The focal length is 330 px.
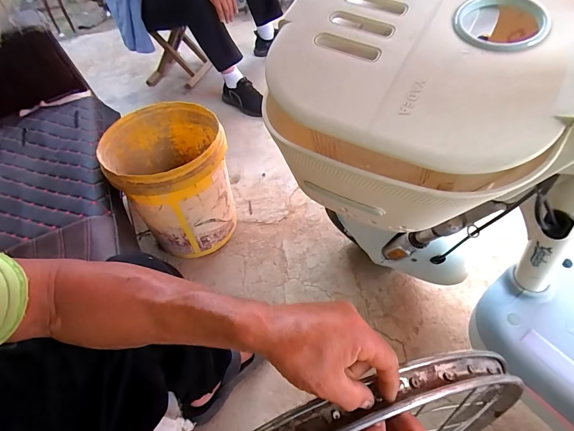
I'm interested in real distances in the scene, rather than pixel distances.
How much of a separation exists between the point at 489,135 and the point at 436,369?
0.237 m

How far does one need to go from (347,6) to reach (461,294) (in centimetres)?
80.0

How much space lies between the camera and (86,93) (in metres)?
1.092

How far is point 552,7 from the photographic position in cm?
34.7

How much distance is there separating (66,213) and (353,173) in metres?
0.708

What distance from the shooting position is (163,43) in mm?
1597

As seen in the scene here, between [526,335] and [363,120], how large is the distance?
47.5cm

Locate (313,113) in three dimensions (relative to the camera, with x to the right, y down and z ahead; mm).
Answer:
(27, -103, 335)

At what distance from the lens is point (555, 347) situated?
52.3 centimetres

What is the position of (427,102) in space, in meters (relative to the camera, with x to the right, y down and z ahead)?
(0.137, -0.109, 0.326)

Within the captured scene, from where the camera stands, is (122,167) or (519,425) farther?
(122,167)

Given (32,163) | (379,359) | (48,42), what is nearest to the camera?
(379,359)

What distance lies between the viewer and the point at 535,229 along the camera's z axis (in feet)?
1.586

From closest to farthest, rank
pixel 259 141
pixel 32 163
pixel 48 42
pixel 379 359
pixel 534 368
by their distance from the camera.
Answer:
pixel 379 359, pixel 534 368, pixel 32 163, pixel 48 42, pixel 259 141

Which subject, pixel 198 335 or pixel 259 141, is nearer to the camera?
pixel 198 335

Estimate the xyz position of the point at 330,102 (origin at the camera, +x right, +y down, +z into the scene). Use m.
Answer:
(0.044, -0.114, 0.340)

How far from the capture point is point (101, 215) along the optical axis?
0.746m

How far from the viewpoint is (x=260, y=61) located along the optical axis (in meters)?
1.660

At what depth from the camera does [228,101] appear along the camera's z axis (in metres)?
1.531

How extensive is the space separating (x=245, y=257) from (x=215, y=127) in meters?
0.389

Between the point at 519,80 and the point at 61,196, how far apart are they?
90.0cm

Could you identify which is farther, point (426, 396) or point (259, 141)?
point (259, 141)

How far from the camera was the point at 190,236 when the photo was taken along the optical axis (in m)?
0.949
